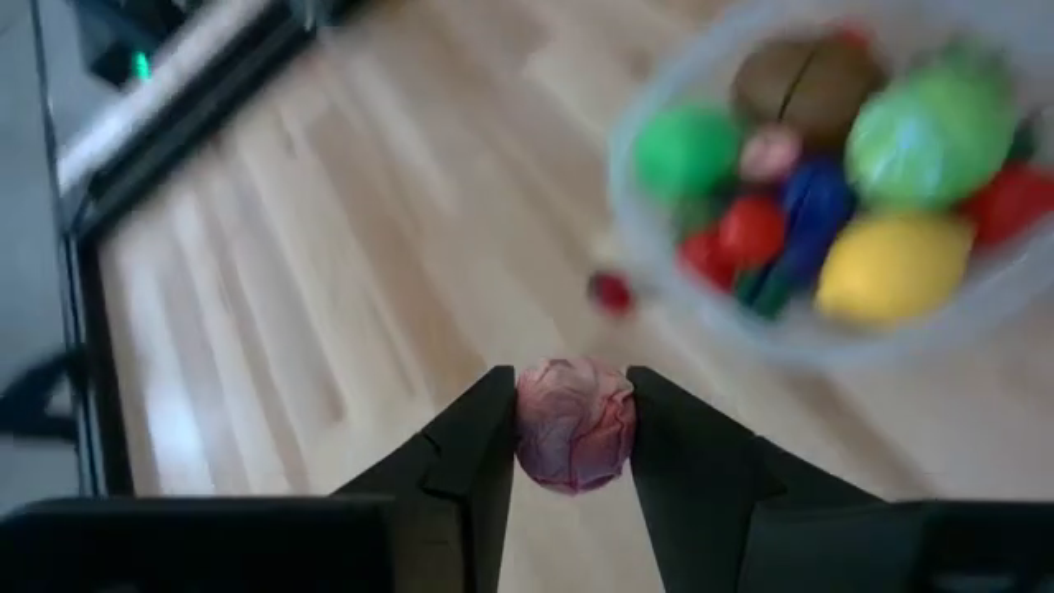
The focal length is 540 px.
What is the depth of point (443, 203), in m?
0.348
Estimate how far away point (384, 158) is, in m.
0.384
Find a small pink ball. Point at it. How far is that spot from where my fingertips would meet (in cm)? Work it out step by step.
Where the fingertips would meet: pixel (580, 394), depth ≈ 11.0 cm
Small pink ball: pixel (577, 409), depth ≈ 9.0 cm
Forward = object depth - fingertip depth = 9.0 - 11.0 = -2.0 cm
Right of the fingertips ≈ -0.2 cm
Down from the fingertips ≈ -0.1 cm
Total distance = sqrt(forward^2 + right^2 + down^2) = sqrt((-2.0)^2 + (-0.2)^2 + (-0.1)^2) = 2.0 cm
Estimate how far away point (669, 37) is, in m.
0.322
